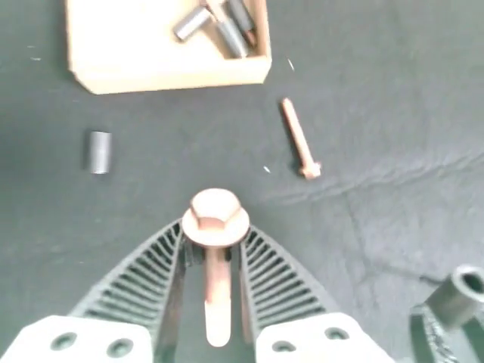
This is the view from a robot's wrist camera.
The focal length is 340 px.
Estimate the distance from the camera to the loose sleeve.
The range from the camera to the loose sleeve is 28.1 centimetres.
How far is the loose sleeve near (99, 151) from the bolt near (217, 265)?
Taking depth into account, the loose sleeve and the bolt are 20.2 centimetres apart.
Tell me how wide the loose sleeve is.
The real width of the loose sleeve is roughly 1.8 centimetres.
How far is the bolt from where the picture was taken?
The depth at the bolt is 11.6 centimetres.
